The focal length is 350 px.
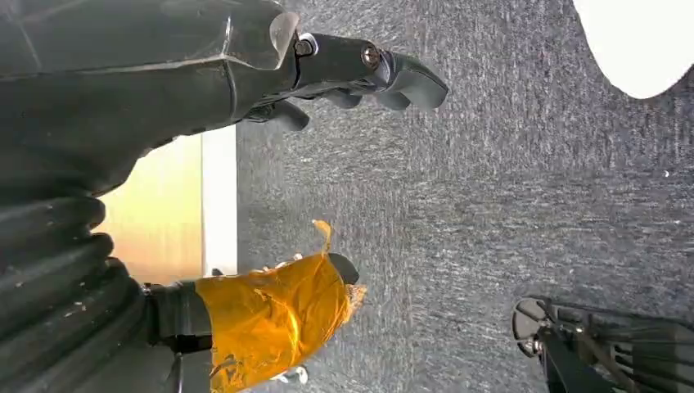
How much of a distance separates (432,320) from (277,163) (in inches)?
25.13

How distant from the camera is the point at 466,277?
611 mm

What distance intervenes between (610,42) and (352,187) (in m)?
0.541

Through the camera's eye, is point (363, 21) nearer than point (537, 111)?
No

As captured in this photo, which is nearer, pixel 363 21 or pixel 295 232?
pixel 363 21

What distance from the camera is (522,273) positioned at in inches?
21.30

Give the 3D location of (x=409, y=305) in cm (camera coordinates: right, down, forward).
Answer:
(11.4, 21.7, 70.7)

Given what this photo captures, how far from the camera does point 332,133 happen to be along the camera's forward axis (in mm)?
866

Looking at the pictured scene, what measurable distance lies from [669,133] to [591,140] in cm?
7.9

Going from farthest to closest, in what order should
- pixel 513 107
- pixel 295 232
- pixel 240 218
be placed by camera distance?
pixel 240 218
pixel 295 232
pixel 513 107

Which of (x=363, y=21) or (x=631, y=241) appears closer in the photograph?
(x=631, y=241)

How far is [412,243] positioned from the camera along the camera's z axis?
0.696 meters

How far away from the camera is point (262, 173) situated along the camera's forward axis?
1121mm

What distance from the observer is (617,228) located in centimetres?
45.0

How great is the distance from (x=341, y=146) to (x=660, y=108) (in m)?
0.581

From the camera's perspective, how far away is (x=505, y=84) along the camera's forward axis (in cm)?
55.0

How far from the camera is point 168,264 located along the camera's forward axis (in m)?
1.160

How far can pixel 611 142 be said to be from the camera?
452 millimetres

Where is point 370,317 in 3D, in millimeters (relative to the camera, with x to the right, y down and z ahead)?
(39, 268, 790)

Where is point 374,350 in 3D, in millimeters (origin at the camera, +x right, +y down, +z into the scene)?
(48, 342, 784)

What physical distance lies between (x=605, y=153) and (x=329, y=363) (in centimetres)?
76.3

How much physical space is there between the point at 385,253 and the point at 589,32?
508 millimetres

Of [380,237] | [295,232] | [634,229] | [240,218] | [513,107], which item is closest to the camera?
[634,229]
